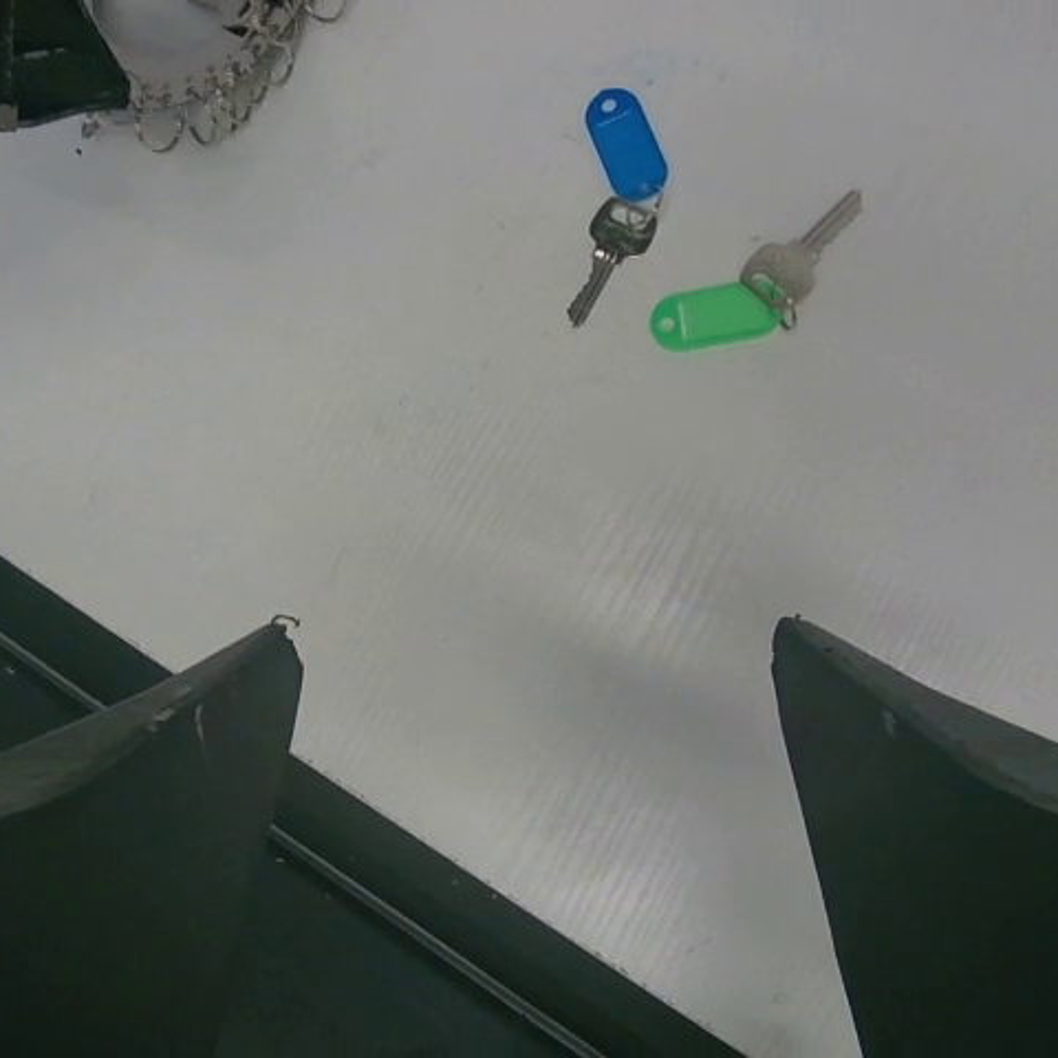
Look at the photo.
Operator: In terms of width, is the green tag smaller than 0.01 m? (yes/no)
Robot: no
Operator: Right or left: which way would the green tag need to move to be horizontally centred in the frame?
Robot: left
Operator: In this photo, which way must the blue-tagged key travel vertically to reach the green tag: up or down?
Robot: down
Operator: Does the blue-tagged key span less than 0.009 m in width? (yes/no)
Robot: no
